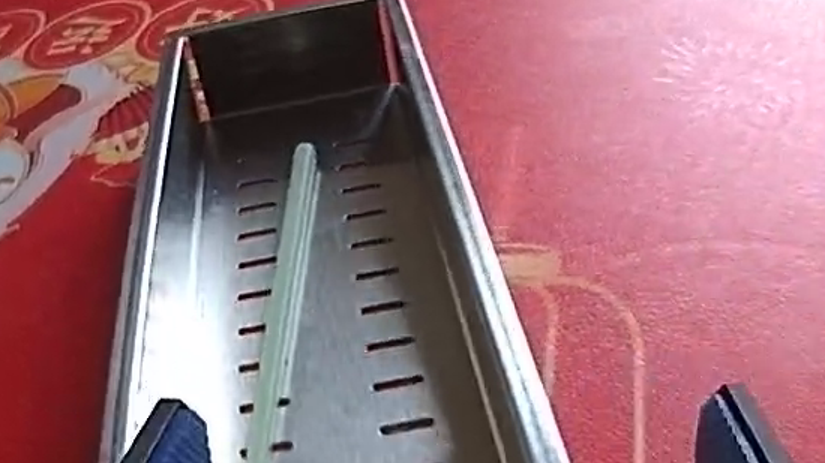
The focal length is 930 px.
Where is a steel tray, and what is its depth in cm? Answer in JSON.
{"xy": [147, 246], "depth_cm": 24.6}
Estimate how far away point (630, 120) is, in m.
0.349
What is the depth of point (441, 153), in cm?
26.9
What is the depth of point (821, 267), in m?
0.270
